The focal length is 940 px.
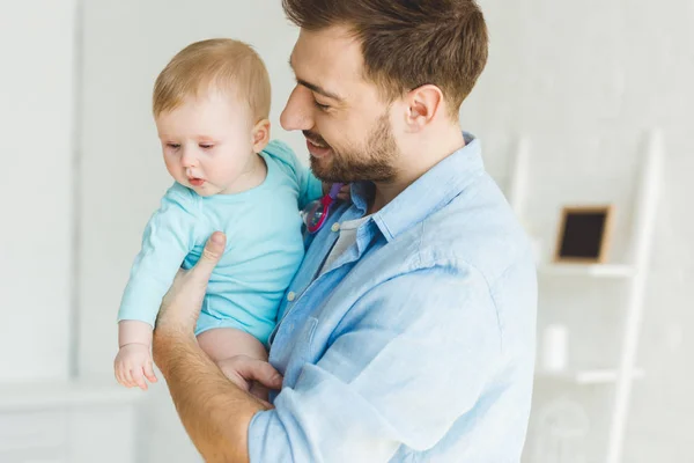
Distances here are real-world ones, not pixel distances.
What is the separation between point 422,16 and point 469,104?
230cm

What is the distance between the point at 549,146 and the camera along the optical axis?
3.37 m

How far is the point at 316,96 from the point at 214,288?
16.0 inches

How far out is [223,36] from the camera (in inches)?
153

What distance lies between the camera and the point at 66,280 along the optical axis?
3.71 meters

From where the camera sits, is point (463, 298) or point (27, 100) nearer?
point (463, 298)

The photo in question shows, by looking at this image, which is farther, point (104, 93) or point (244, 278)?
point (104, 93)

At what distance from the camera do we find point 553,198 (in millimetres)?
3363

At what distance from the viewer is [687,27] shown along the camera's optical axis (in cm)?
292

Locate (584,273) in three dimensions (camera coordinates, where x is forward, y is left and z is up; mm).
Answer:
(3014, -761, -135)

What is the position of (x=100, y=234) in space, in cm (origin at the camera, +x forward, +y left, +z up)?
(374, 98, -1)

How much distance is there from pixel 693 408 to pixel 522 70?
4.52ft

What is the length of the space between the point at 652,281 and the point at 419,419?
6.64 ft

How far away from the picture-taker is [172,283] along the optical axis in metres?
1.60

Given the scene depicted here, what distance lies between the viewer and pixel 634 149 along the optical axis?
3074 millimetres

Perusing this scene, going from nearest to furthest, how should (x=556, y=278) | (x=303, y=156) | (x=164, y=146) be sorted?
(x=164, y=146), (x=556, y=278), (x=303, y=156)

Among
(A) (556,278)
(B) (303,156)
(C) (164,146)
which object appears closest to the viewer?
(C) (164,146)

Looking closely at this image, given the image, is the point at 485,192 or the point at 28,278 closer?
the point at 485,192

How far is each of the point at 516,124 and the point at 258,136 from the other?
2.07 m

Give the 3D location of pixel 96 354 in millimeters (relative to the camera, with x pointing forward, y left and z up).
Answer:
(3766, 1001, -493)

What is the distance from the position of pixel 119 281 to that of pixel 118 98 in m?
0.72

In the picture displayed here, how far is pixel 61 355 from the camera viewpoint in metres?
3.73

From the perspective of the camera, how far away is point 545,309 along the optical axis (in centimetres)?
333
